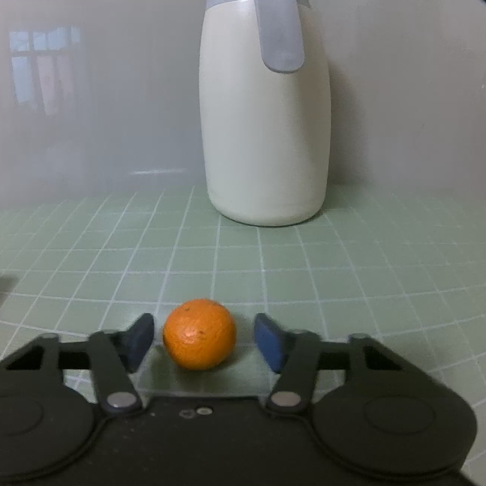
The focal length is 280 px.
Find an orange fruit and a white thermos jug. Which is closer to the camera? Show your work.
Orange fruit: pixel (200, 331), depth ≈ 12.7 cm
White thermos jug: pixel (264, 82), depth ≈ 17.8 cm
Comparison: 12.7 < 17.8
Answer: orange fruit
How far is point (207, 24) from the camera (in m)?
0.181
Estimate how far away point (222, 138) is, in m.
0.224
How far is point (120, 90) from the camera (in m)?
0.308
